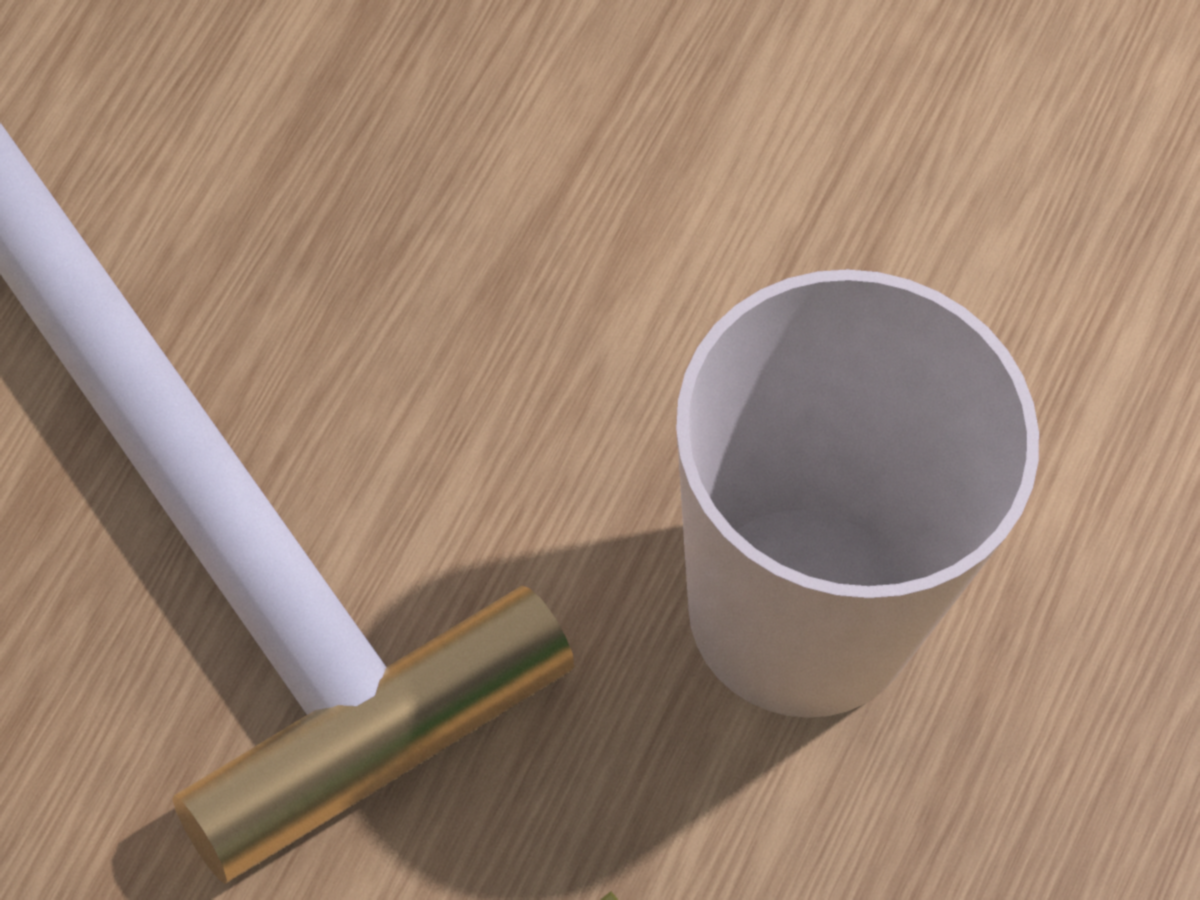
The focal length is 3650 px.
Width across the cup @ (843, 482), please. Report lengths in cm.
8.8 centimeters
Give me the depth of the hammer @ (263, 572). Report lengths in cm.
97.4 centimeters
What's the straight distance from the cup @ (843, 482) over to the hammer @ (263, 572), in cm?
16.1 centimeters
